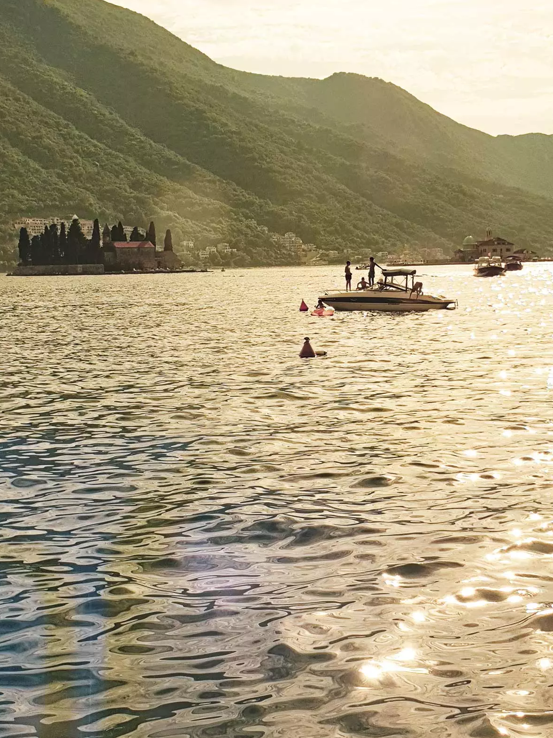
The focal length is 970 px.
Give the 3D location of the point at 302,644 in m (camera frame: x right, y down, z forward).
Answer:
(0.21, 2.27, 7.93)

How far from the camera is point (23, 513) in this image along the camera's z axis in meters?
12.6

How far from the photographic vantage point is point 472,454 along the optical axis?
1611cm

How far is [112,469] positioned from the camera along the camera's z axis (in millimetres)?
15163

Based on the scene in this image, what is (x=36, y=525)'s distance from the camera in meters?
12.0

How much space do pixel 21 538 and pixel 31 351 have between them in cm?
2855

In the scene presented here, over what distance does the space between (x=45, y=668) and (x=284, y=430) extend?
11884 millimetres

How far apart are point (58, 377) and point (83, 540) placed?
60.9 ft

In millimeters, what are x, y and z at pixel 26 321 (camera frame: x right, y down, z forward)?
(-15901, -3037, 61297)

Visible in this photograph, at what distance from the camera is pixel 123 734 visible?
6350 millimetres

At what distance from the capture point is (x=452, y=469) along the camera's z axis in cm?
1493

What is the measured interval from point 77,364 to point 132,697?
88.1 ft

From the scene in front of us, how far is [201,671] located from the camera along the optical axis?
739 centimetres

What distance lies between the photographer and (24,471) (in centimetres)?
1526

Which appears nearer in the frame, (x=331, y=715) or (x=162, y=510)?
(x=331, y=715)

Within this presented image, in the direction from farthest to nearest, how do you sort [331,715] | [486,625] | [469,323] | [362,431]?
[469,323] → [362,431] → [486,625] → [331,715]

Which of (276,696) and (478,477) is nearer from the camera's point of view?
(276,696)

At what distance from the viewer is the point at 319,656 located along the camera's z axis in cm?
765

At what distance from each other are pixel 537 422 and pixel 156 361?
17527 millimetres

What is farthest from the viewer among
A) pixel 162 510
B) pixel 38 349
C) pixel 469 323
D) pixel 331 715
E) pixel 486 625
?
pixel 469 323

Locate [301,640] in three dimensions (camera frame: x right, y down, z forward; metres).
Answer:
(0.21, 2.26, 8.03)

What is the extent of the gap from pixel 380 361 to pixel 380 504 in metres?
21.1

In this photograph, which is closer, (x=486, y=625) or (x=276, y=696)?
(x=276, y=696)
